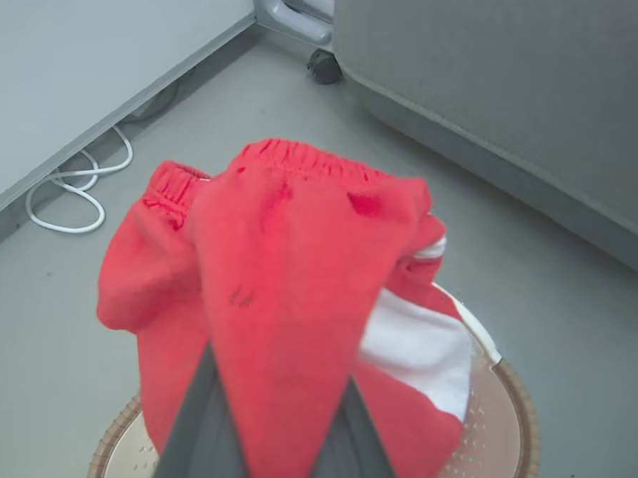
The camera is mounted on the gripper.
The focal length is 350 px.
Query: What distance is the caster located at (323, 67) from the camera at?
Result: ~59.0 cm
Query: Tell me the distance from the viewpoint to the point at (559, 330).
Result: ~41.8 cm
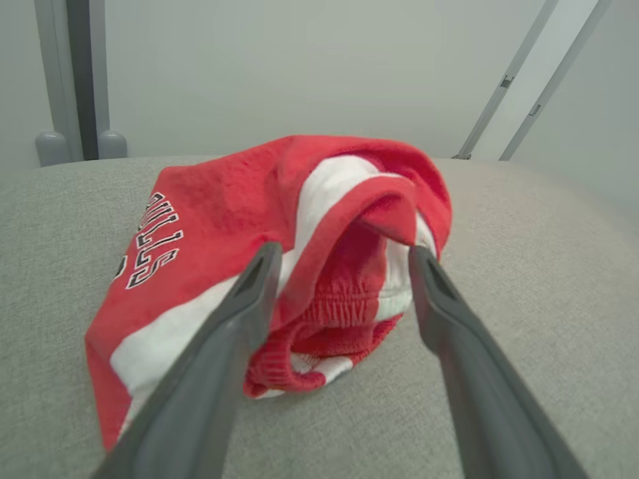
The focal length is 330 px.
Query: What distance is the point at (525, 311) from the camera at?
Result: ~25.9 cm
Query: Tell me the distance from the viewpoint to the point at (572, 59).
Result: ~84.8 cm
